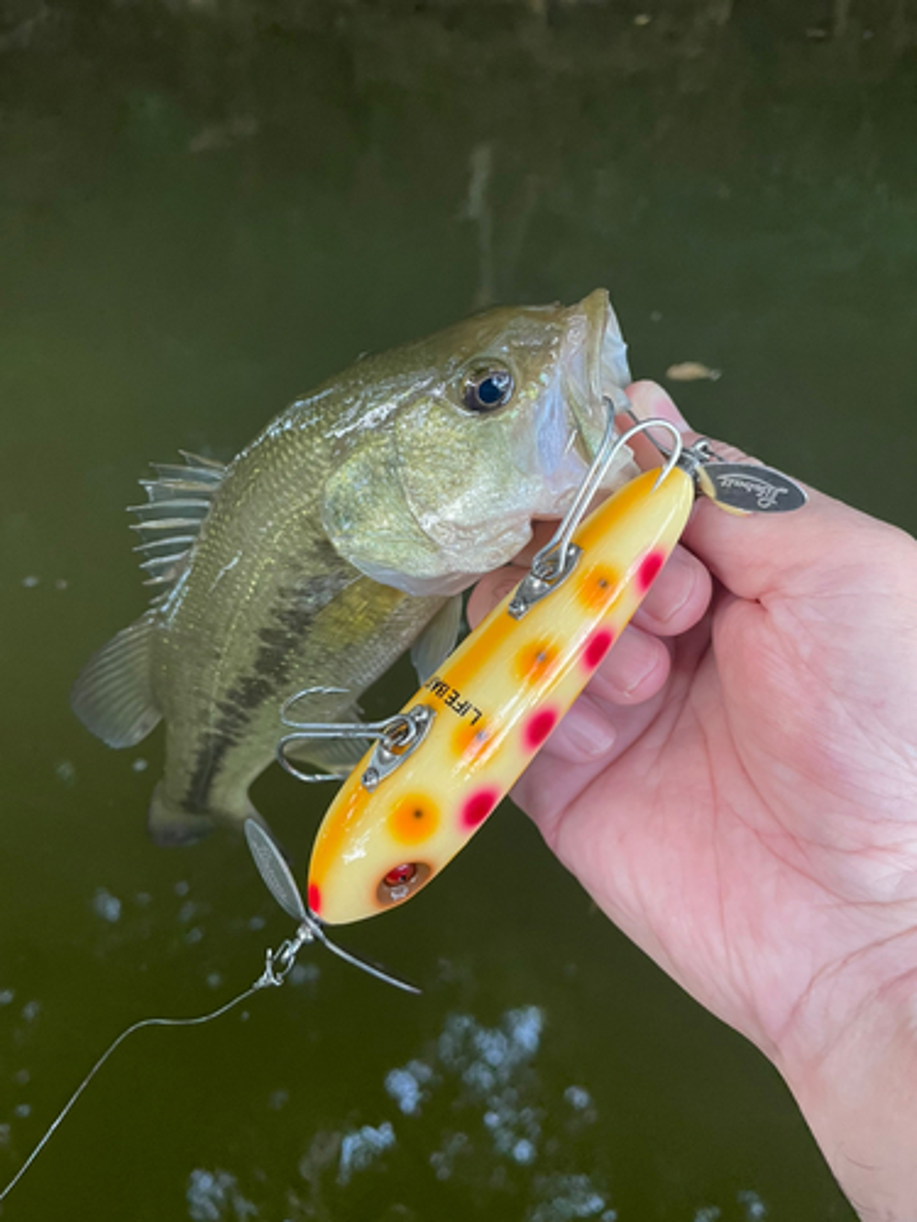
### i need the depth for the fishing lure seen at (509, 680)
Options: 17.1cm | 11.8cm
17.1cm

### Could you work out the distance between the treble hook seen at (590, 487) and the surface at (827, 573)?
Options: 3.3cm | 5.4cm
5.4cm

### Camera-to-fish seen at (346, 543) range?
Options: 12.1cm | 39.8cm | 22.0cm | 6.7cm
22.0cm

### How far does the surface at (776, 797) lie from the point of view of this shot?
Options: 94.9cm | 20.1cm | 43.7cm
20.1cm

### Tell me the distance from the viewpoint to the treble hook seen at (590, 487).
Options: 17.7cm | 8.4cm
17.7cm

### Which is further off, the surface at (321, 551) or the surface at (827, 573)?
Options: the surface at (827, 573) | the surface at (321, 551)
the surface at (321, 551)

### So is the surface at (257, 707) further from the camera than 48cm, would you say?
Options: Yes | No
No

